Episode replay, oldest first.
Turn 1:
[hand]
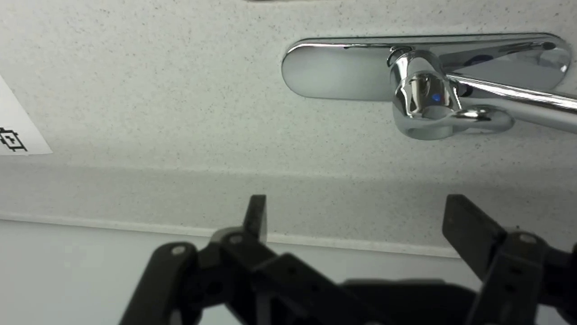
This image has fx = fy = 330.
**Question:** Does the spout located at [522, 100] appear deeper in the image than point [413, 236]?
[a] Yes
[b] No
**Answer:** b

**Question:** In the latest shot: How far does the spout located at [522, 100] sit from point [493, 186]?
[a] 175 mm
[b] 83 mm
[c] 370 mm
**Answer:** a

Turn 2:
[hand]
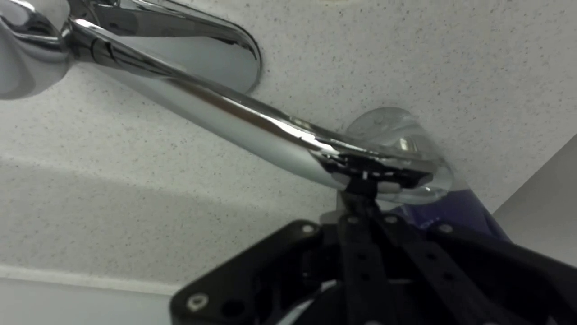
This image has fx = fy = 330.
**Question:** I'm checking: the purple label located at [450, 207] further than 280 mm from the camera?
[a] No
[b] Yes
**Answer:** a

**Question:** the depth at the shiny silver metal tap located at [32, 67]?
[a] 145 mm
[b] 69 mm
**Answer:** a

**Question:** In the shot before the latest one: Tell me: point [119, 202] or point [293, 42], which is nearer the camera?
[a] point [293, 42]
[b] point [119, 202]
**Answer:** a

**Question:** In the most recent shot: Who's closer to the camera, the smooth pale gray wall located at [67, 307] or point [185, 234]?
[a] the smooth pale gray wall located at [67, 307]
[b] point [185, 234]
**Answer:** a

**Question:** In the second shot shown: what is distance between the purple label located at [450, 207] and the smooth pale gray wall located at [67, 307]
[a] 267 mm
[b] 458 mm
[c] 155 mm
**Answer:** a

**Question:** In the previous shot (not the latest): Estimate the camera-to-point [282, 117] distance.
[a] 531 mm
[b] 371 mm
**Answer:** b

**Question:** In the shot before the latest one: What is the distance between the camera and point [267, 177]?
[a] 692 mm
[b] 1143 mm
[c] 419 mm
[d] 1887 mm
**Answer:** c

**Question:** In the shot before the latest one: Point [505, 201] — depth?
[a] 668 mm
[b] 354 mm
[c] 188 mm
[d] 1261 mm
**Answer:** b

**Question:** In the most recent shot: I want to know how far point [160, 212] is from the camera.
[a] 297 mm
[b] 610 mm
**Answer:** a

